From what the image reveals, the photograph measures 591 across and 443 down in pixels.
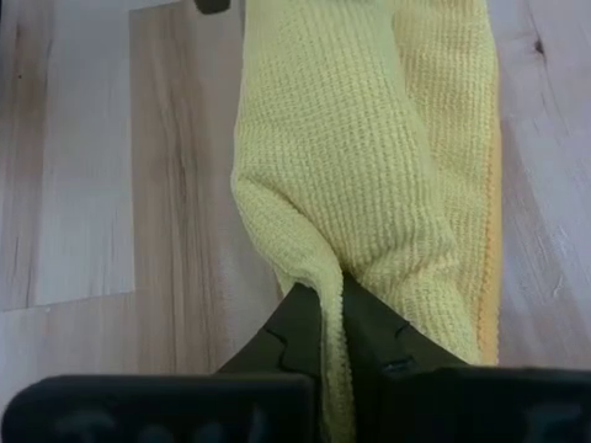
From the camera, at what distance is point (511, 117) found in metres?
0.129

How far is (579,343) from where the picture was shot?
0.109 meters

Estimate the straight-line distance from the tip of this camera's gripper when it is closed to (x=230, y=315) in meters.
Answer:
0.026

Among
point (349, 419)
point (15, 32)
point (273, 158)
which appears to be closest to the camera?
point (349, 419)

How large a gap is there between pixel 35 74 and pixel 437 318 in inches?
5.98

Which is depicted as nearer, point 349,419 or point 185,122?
point 349,419

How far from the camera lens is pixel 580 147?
0.410 feet

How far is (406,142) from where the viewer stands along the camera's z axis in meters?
0.101

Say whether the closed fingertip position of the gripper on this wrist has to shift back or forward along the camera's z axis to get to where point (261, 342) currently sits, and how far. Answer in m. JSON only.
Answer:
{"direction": "back", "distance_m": 0.041}

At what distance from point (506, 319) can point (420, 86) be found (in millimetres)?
71

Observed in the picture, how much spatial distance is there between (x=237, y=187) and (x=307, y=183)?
0.022 metres

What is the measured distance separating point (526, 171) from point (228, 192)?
9.1 cm

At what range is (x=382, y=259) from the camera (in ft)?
0.325

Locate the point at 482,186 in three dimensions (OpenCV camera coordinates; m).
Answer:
(0.052, -0.010, 0.115)

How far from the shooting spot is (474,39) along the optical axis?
0.124m

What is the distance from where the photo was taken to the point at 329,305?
8.8cm

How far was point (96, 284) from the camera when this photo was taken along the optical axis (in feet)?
0.378

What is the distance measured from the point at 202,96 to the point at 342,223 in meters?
0.067

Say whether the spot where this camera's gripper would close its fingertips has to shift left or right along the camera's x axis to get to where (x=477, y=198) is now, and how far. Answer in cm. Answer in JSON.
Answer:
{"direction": "right", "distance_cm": 4.5}

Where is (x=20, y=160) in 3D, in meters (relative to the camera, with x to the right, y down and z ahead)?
(-0.091, -0.020, 0.127)

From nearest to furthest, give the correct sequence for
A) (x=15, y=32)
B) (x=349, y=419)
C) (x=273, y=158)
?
(x=349, y=419)
(x=273, y=158)
(x=15, y=32)

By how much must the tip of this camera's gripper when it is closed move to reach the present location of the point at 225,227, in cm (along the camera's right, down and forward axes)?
(-2.7, -1.7, 1.0)

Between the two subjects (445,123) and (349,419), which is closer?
(349,419)

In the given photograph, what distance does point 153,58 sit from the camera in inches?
5.38

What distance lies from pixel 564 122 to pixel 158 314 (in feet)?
0.449

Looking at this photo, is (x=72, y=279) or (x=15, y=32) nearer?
(x=72, y=279)

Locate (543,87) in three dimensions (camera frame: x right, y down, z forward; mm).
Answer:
(80, -43, 131)
